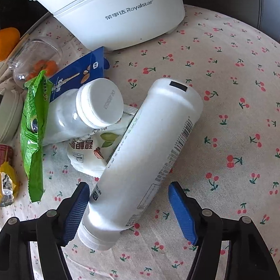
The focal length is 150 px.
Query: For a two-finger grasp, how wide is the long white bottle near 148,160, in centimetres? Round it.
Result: 4 cm
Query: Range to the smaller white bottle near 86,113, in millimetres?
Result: 99 mm
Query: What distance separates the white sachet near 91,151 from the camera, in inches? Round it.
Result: 6 in
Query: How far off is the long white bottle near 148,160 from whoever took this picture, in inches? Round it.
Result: 4 in
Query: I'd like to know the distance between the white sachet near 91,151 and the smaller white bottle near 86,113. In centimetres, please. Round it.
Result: 6 cm
